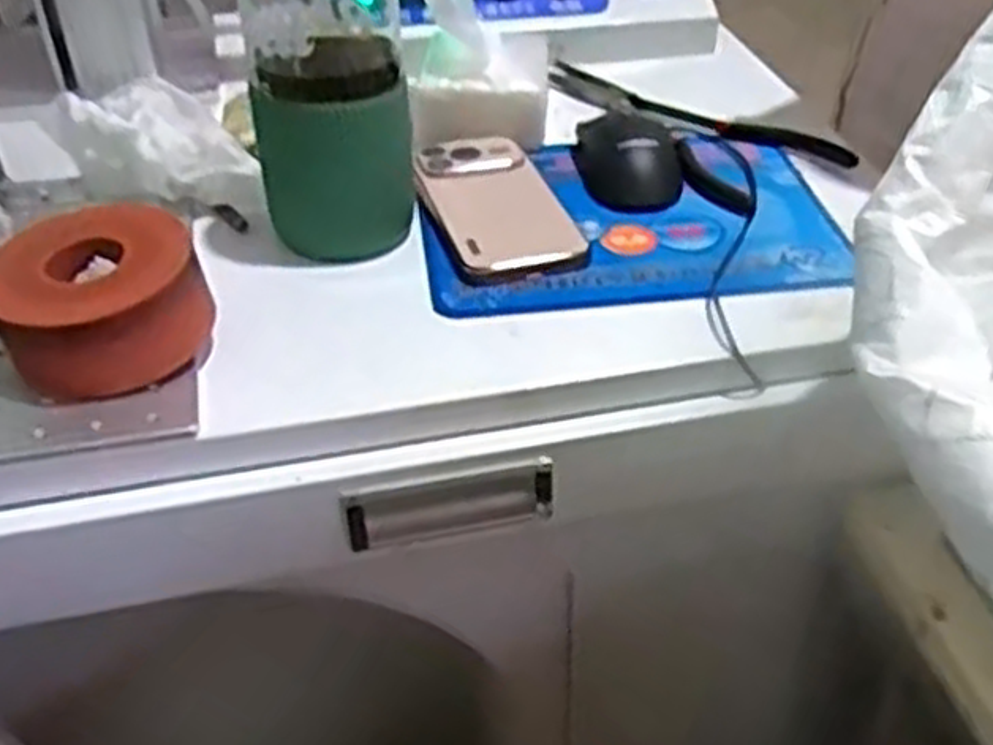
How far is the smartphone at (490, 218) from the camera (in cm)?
68.8
